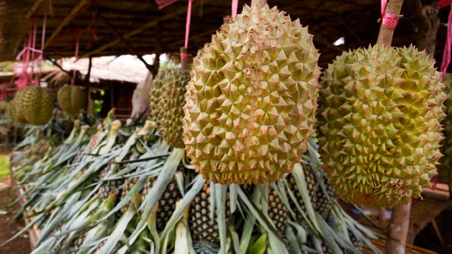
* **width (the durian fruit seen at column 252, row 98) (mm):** 204
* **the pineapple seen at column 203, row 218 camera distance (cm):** 98
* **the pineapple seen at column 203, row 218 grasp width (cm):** 10
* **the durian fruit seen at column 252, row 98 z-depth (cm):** 63
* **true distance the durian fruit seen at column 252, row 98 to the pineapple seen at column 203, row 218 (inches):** 18
